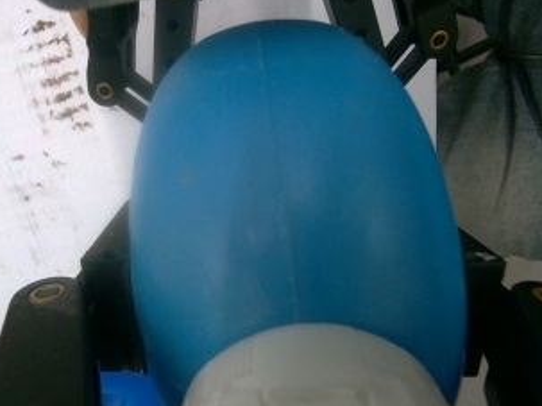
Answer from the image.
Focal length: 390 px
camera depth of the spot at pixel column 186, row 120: 7.1 centimetres.
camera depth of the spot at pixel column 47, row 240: 29.2 centimetres.
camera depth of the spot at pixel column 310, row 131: 6.8 centimetres.
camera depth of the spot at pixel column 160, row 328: 6.9 centimetres.
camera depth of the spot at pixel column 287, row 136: 6.8 centimetres.
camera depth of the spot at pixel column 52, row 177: 27.4 centimetres.
